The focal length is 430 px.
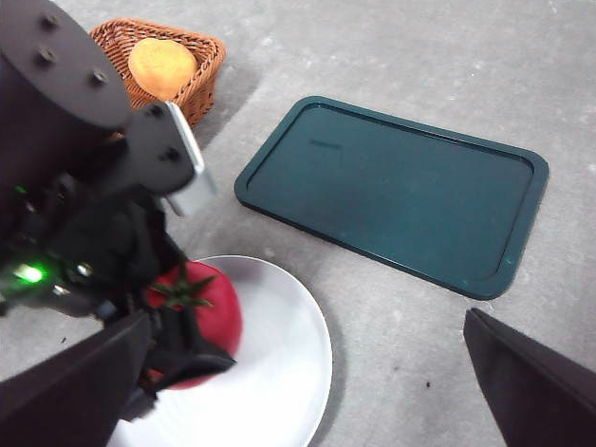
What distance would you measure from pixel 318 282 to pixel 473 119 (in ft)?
0.796

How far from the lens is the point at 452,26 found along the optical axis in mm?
537

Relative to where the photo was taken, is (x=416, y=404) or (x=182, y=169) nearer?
(x=182, y=169)

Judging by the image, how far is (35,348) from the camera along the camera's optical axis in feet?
1.211

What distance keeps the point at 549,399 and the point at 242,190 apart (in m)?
0.363

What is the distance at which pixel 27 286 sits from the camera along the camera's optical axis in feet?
0.621

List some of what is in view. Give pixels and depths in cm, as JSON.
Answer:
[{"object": "plate", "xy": [299, 374], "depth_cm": 31.9}, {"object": "tomato", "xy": [199, 311], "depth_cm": 26.1}]

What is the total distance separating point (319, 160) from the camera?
0.439m

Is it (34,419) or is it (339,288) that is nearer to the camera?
(34,419)

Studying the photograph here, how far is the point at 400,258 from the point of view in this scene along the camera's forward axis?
359mm

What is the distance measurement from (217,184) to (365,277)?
184 millimetres

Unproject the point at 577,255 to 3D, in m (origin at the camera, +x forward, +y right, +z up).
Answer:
(0.345, 0.227, -0.026)

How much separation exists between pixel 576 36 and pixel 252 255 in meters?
0.454

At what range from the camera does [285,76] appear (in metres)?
0.529

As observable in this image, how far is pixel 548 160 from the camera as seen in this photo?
0.401 m

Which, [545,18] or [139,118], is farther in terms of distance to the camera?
[545,18]

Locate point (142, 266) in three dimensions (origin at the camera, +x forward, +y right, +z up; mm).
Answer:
(222, -79, -22)

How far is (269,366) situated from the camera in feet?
1.072
